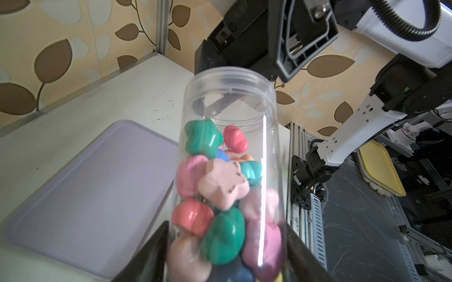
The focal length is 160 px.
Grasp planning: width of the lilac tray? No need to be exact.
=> I'd say 22 centimeters.
